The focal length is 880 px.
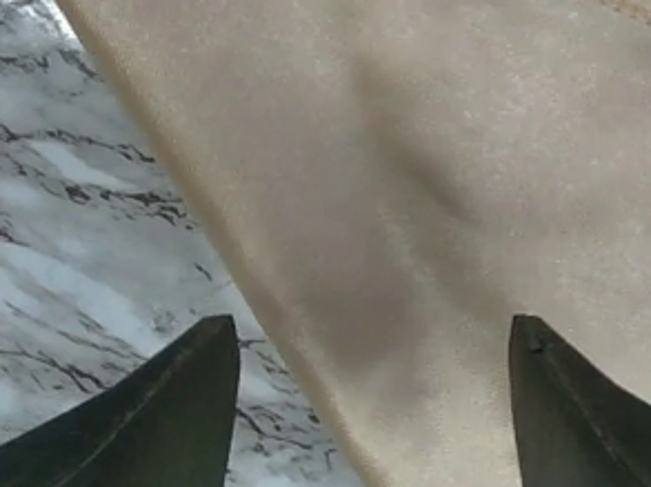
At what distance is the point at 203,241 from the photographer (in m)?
0.186

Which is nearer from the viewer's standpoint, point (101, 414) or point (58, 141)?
point (101, 414)

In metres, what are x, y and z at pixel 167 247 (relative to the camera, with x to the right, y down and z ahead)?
(-0.033, 0.001, 0.187)

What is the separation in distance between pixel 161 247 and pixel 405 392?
0.197ft

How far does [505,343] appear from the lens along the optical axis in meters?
0.186

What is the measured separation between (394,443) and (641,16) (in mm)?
100

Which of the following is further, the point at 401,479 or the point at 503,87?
the point at 401,479

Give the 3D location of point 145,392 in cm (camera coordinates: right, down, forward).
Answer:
(-2.2, 1.8, 11.1)

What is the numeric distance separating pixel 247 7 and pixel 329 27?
0.015 meters

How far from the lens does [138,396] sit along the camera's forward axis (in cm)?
10.9

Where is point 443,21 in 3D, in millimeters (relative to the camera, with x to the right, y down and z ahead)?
(21, -40, 155)

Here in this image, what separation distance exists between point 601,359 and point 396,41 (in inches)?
3.25

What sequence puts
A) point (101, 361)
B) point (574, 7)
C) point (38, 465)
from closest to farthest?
point (38, 465) < point (574, 7) < point (101, 361)

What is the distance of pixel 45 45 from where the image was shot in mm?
169

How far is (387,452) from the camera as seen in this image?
187mm

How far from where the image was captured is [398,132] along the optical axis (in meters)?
0.165

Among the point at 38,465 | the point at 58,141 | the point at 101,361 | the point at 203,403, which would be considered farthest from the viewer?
the point at 101,361

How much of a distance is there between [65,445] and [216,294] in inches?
3.84

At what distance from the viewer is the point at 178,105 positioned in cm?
15.5

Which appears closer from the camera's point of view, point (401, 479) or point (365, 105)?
point (365, 105)

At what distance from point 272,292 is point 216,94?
0.130 feet

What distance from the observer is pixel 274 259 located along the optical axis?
0.169 meters

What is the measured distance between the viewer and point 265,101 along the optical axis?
0.523 feet
